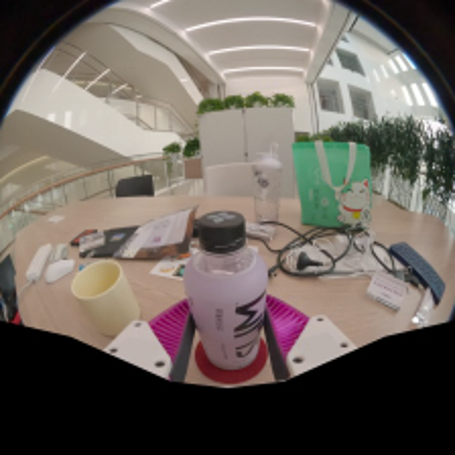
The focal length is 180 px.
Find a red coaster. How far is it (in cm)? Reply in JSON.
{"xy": [218, 374], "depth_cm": 14.7}
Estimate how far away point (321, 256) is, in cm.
34.4
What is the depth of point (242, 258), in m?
0.099
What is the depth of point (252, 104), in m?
2.364
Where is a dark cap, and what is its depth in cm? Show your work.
Pixel: (220, 232)
Edges: (200, 232), (244, 232)
Apparent size = 244 - 200 = 44 px
Physical size: about 2.4 cm
Distance = focal length * physical size / apparent size = 180 * 2.4 / 44 = 9.8 cm
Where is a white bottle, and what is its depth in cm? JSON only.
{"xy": [224, 283], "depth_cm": 9.2}
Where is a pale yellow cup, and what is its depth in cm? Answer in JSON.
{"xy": [104, 295], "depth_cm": 16.5}
